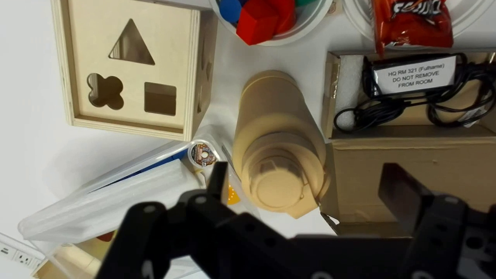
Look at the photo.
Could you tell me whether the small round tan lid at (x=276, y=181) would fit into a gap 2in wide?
Yes
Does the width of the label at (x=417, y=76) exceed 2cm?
Yes
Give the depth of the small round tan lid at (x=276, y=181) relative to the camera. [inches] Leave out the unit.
8.3
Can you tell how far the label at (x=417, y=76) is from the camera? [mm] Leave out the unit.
394
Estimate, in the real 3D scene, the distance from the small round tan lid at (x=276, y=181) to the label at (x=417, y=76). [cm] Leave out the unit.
30.5
